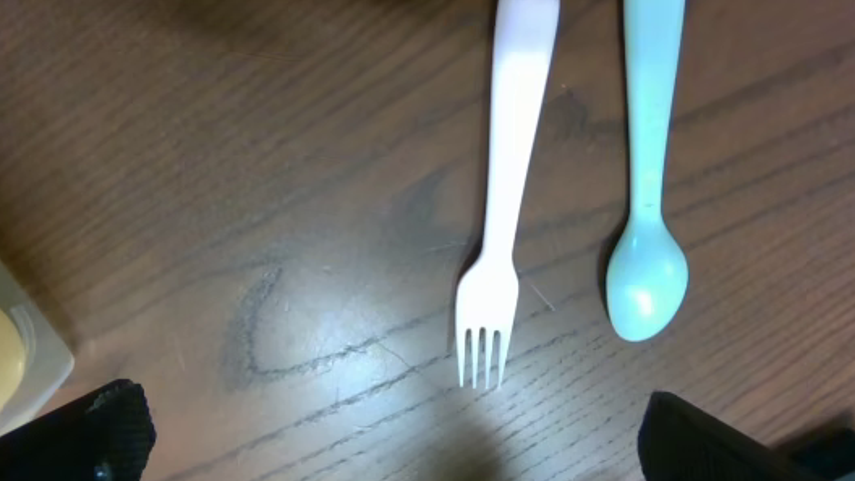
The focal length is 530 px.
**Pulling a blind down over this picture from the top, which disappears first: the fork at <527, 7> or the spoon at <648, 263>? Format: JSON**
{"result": "the fork"}

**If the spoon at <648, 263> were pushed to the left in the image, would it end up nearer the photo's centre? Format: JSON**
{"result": "yes"}

